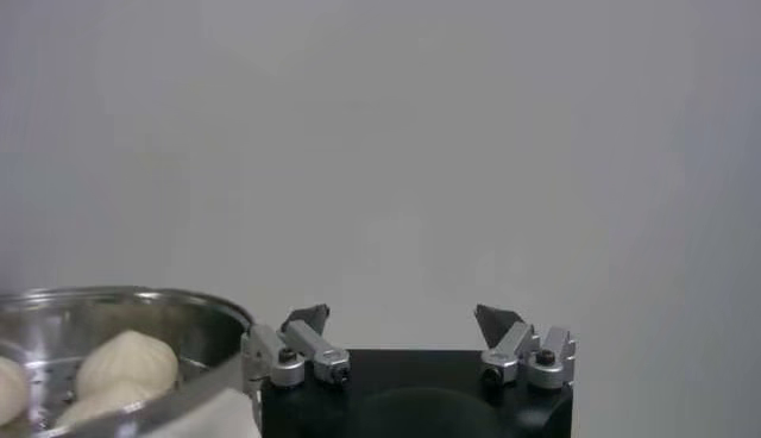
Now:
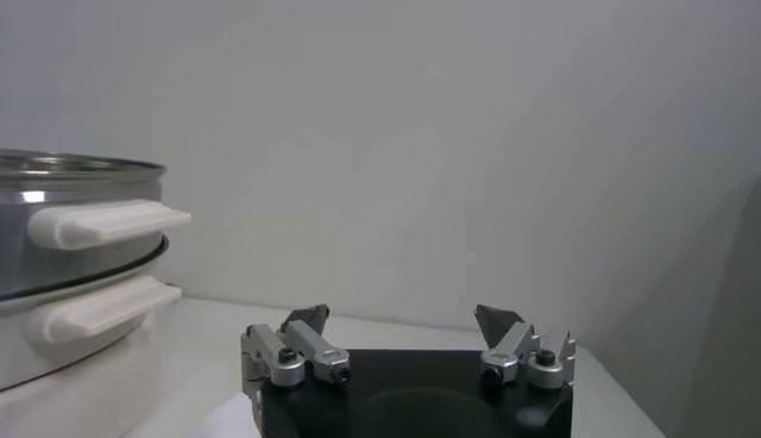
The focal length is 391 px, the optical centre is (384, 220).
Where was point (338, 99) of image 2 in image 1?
[452, 219]
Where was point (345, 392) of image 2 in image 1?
on the gripper
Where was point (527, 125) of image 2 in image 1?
[698, 256]
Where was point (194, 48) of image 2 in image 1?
[305, 165]
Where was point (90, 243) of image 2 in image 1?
out of view
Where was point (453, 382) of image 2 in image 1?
on the gripper
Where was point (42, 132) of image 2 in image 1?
[169, 242]
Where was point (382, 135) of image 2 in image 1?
[503, 260]
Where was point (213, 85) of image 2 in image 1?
[321, 201]
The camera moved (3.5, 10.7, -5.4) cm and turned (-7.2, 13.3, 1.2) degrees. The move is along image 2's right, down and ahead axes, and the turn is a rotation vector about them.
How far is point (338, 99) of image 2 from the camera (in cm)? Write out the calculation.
In image 1: (452, 219)
Lens distortion: small
Without the rotation = (452, 219) rotated by (7.2, -13.3, -1.2) degrees = (360, 169)
Parallax in y = 169 - 99 = 70 px
Pixels from centre = 169 - 220 = -51 px
Depth = (focal length * move down - pixels from centre * move ahead) / parallax = (391 * 10.7 - (-51) * (-5.4)) / 70 = (4183.7 - 275.4) / 70 = 3908.3 / 70 = 55.8 cm
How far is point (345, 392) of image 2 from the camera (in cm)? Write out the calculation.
In image 1: it moves with the camera, so can't triangulate
Depth ≈ 13.8 cm
